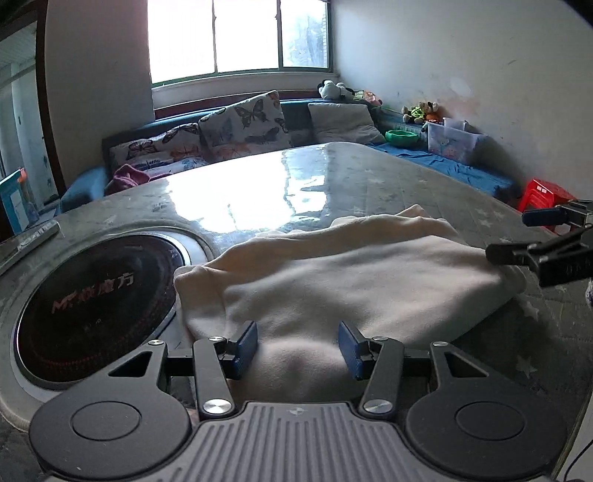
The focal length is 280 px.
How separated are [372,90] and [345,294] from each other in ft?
9.149

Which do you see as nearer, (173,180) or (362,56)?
(173,180)

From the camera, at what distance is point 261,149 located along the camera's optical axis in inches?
67.38

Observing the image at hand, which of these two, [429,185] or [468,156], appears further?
[468,156]

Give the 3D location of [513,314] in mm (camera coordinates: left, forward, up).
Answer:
(-183, 177, -45)

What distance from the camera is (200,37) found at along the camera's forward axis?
70.43 inches

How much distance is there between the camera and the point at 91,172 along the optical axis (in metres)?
1.161

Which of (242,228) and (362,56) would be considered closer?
(242,228)

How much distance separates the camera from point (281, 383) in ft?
0.411

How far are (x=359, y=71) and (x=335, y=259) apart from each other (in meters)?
2.899

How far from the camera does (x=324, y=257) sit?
21.1cm

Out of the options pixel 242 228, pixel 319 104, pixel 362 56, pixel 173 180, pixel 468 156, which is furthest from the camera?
pixel 362 56

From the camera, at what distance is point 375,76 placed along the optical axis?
214.3 centimetres

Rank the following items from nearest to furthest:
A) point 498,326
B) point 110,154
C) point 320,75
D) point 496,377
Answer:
point 496,377
point 498,326
point 110,154
point 320,75

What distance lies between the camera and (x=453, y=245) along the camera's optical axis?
20.6cm

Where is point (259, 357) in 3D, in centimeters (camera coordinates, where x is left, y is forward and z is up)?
(2.0, 13.4, -4.9)

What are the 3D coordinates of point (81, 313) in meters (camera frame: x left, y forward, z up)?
(0.209, 0.200, -0.049)

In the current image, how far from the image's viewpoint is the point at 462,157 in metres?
1.553

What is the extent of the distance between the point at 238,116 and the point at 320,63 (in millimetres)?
1674

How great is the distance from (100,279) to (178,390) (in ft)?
0.595

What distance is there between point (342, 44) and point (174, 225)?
307.2cm

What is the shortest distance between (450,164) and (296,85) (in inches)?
70.18

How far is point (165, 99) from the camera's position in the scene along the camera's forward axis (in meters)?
1.876
